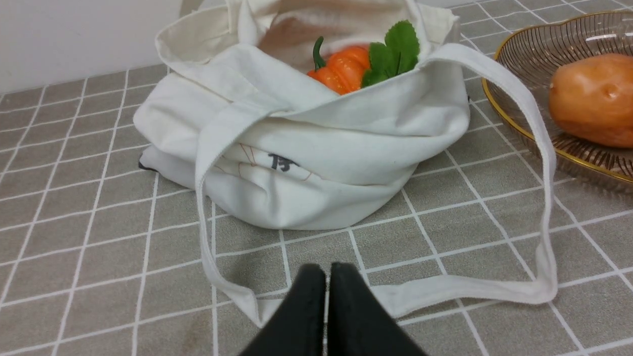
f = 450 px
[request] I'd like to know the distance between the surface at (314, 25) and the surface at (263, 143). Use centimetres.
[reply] about 14.5 cm
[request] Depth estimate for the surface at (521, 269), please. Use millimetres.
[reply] about 275 mm
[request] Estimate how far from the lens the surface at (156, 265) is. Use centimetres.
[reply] about 31.3 cm
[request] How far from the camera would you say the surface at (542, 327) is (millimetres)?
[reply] about 246 mm
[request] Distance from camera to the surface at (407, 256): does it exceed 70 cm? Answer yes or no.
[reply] no
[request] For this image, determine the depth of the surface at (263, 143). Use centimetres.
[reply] about 27.7 cm
